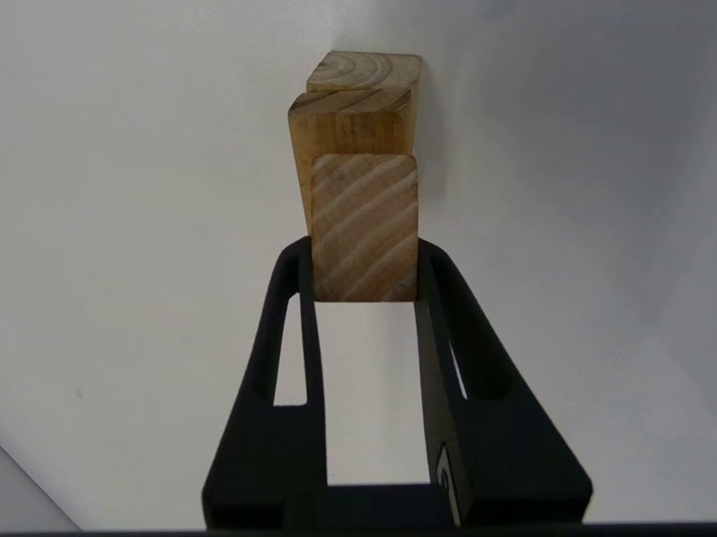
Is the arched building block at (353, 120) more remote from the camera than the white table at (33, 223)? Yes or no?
No
